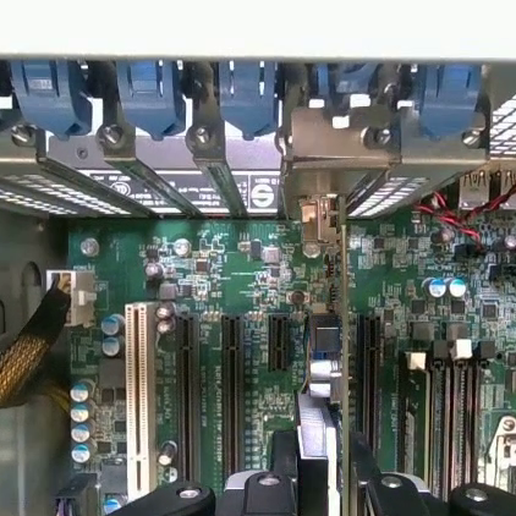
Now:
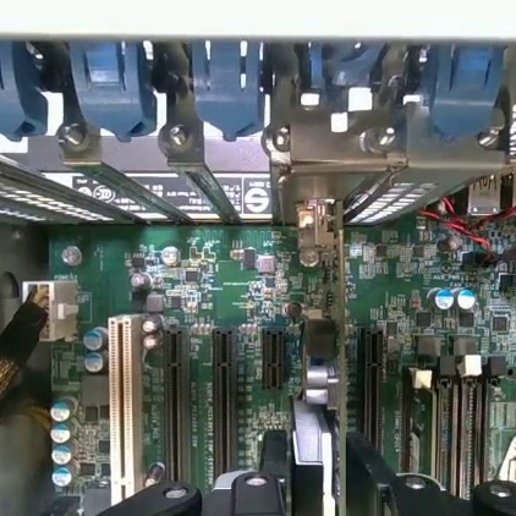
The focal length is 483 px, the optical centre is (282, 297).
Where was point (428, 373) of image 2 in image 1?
[422, 355]
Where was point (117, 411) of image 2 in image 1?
[134, 391]
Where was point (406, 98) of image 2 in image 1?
[400, 103]
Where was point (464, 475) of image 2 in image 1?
[456, 453]
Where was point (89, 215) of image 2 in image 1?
[109, 209]
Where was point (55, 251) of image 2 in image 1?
[74, 243]
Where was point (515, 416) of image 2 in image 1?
[503, 397]
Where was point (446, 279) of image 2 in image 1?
[440, 269]
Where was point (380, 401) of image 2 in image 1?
[378, 383]
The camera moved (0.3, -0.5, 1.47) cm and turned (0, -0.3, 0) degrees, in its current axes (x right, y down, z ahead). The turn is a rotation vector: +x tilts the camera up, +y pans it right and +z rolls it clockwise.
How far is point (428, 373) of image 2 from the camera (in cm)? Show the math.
Match in image 1: (422, 355)
Lens distortion: small
Corrected for the turn = (422, 355) rotated by (0, 0.3, 0) degrees = (425, 355)
Parallax in y = 355 - 373 = -18 px
Pixels from centre = 355 - 297 = 58 px
Depth = (focal length · move down - pixels from centre · move ahead) / parallax = (483 · (-0.5) - 58 · 1.47) / (-18) = (-241.5 - 85.26) / (-18) = -326.76 / (-18) = 18.2 cm
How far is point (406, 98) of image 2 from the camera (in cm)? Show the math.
Match in image 1: (400, 103)
Lens distortion: small
Corrected for the turn = (400, 103) rotated by (0, 0.3, 0) degrees = (403, 103)
Parallax in y = 103 - 98 = 5 px, too small to triangulate
Estimated depth ≈ 9.1 cm
